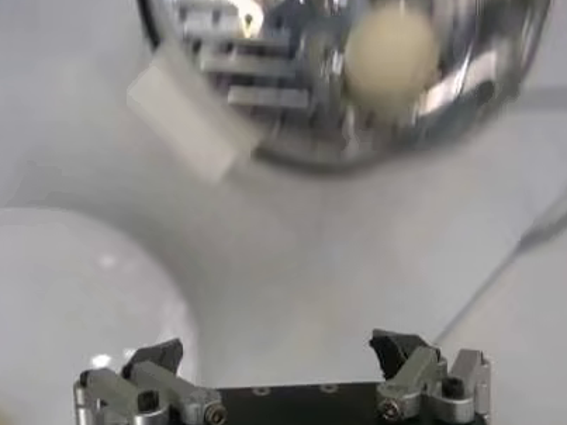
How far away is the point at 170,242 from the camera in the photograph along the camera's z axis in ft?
1.587

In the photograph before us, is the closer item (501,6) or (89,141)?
(501,6)

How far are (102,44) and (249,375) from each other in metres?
0.382

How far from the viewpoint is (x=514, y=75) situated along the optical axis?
35.1cm

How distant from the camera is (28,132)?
1.439 feet

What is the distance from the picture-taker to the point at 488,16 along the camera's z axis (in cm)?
39.1

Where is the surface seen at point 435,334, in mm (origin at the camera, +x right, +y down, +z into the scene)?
(190, 153, 585)

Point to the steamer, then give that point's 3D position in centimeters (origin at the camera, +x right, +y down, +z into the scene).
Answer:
(224, 41), at (-4.5, -12.7, 35.1)

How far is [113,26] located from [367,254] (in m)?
0.372

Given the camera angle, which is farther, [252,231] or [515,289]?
[515,289]

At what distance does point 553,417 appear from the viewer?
638 millimetres

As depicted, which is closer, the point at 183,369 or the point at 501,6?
the point at 501,6

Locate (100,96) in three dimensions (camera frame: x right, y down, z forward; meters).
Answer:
(-0.184, -0.116, 0.461)

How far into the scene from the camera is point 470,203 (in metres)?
0.597

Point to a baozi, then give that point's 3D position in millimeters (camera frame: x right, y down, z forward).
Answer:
[390,52], at (82, -122, 369)

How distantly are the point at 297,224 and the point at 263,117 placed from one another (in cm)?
19.0

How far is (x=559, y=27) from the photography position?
2.038 ft

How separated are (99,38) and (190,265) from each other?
24.7 cm

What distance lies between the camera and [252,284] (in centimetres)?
51.3
